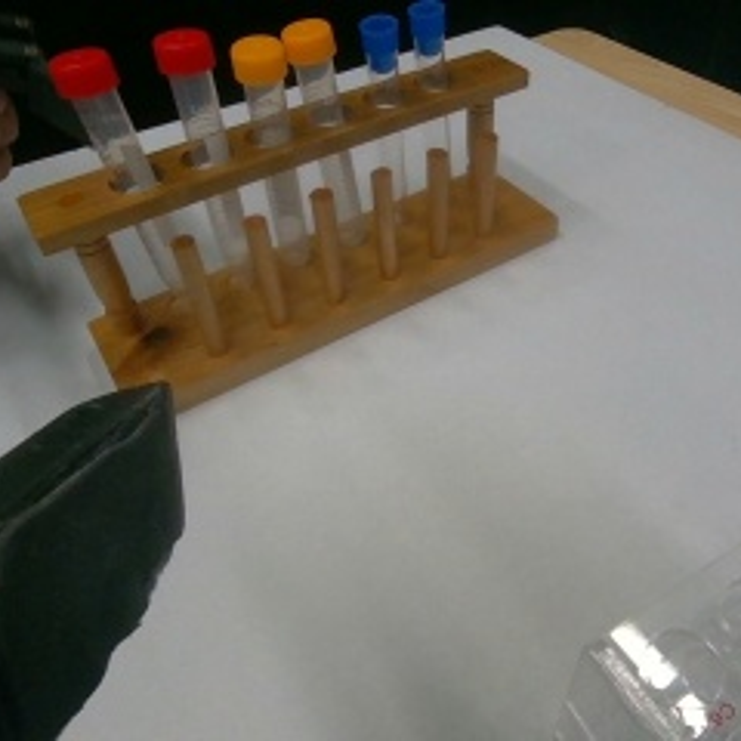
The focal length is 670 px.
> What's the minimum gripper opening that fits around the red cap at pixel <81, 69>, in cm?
2.1cm, roughly.
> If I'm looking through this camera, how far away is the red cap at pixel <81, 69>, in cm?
Roughly 23.9cm.
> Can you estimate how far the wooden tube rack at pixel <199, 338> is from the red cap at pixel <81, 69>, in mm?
approx 118mm
